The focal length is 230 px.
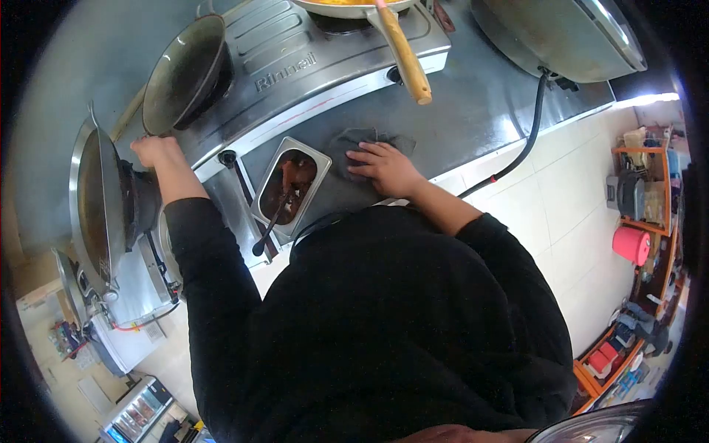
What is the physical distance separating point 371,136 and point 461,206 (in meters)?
0.24

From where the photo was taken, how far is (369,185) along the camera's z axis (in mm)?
474

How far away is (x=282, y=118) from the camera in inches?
16.60

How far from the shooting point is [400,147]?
18.72 inches

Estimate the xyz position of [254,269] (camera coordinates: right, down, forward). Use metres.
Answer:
(-0.251, 0.130, 0.554)

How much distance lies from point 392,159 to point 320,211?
7.29 inches

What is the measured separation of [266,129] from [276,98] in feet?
0.27

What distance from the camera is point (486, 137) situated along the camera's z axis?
460mm

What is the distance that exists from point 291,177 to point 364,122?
203 millimetres

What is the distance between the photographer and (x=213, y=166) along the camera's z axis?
19.24 inches

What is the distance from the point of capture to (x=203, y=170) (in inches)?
18.28

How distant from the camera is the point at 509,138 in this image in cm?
45.0

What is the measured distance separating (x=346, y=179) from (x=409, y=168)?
0.448ft

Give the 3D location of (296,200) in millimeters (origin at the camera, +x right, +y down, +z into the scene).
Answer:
(-126, -45, 530)

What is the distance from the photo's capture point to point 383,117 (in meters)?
0.48

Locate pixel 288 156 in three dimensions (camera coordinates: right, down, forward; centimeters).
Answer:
(-13.4, -14.0, 47.6)

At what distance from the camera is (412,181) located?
16.13 inches
